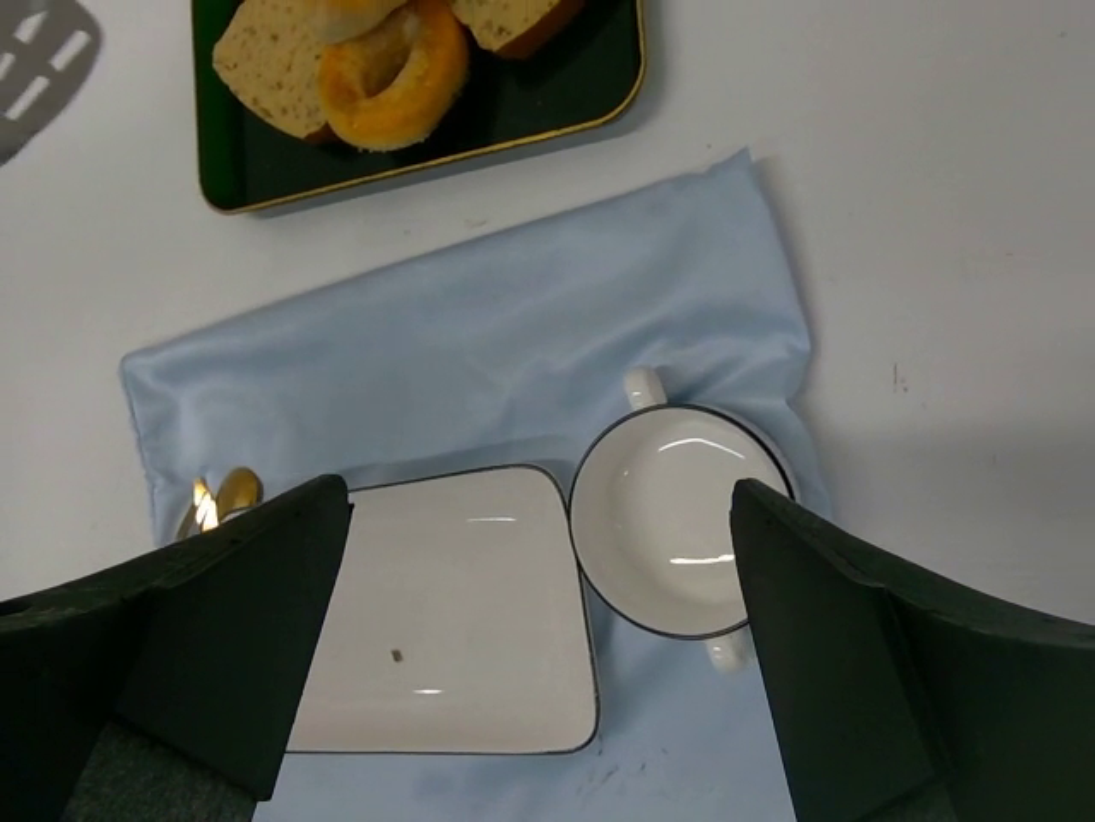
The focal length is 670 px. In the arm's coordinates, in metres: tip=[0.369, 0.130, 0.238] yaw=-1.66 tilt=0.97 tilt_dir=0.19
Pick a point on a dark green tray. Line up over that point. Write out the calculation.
Dark green tray: pixel (584, 77)
Going straight down, the gripper lands at: (706, 463)
Error right in the picture ≈ -0.067 m
Error up in the picture ≈ 0.214 m
Picture right, in the arm's axes = (cos(yaw), sin(yaw)) = (cos(-1.66), sin(-1.66)) = (-0.089, -0.996)
Picture up, in the arm's axes = (-sin(yaw), cos(yaw)) = (0.996, -0.089)
Move = error right · picture right + error up · picture up = -0.067 · (-0.089, -0.996) + 0.214 · (0.996, -0.089) = (0.219, 0.048) m
New position = tip + move = (0.369, 0.130) + (0.219, 0.048) = (0.588, 0.178) m
Distance to move = √(0.219² + 0.048²) = 0.224 m
Lined up already (within 0.02 m)? 0.224 ≥ 0.02, so no
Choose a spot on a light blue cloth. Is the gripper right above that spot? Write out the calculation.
Light blue cloth: pixel (485, 351)
Going straight down, the gripper lands at: (706, 463)
Error right in the picture ≈ -0.128 m
Error up in the picture ≈ 0.062 m
Picture right, in the arm's axes = (cos(yaw), sin(yaw)) = (cos(-1.66), sin(-1.66)) = (-0.089, -0.996)
Picture up, in the arm's axes = (-sin(yaw), cos(yaw)) = (0.996, -0.089)
Move = error right · picture right + error up · picture up = -0.128 · (-0.089, -0.996) + 0.062 · (0.996, -0.089) = (0.073, 0.122) m
New position = tip + move = (0.369, 0.130) + (0.073, 0.122) = (0.442, 0.252) m
Distance to move = √(0.073² + 0.122²) = 0.142 m
Lined up (within 0.02 m)? 0.142 ≥ 0.02, so no
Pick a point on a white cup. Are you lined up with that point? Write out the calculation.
White cup: pixel (656, 480)
Going straight down, the gripper lands at: (706, 463)
Error right in the picture ≈ -0.026 m
Error up in the picture ≈ -0.009 m
Picture right, in the arm's axes = (cos(yaw), sin(yaw)) = (cos(-1.66), sin(-1.66)) = (-0.089, -0.996)
Picture up, in the arm's axes = (-sin(yaw), cos(yaw)) = (0.996, -0.089)
Move = error right · picture right + error up · picture up = -0.026 · (-0.089, -0.996) + (-0.009) · (0.996, -0.089) = (-0.007, 0.027) m
New position = tip + move = (0.369, 0.130) + (-0.007, 0.027) = (0.362, 0.157) m
Distance to move = √((-0.007)² + 0.027²) = 0.028 m
Lined up (within 0.02 m)? 0.028 ≥ 0.02, so no
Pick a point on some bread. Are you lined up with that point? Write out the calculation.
Bread: pixel (510, 29)
Going straight down, the gripper lands at: (706, 463)
Error right in the picture ≈ -0.100 m
Error up in the picture ≈ 0.234 m
Picture right, in the arm's axes = (cos(yaw), sin(yaw)) = (cos(-1.66), sin(-1.66)) = (-0.089, -0.996)
Picture up, in the arm's axes = (-sin(yaw), cos(yaw)) = (0.996, -0.089)
Move = error right · picture right + error up · picture up = -0.100 · (-0.089, -0.996) + 0.234 · (0.996, -0.089) = (0.242, 0.079) m
New position = tip + move = (0.369, 0.130) + (0.242, 0.079) = (0.611, 0.209) m
Distance to move = √(0.242² + 0.079²) = 0.255 m
Lined up (within 0.02 m)? 0.255 ≥ 0.02, so no
